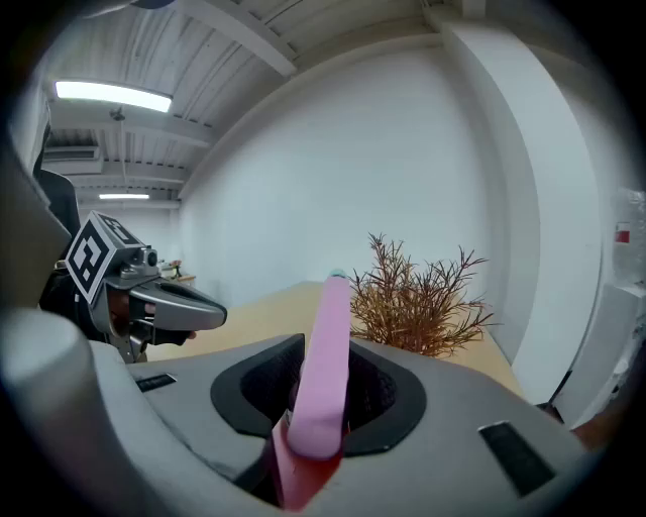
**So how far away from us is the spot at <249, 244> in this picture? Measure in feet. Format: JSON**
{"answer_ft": 4.7}

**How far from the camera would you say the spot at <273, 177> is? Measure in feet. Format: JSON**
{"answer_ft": 3.9}

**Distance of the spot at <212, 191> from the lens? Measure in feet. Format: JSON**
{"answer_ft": 5.9}

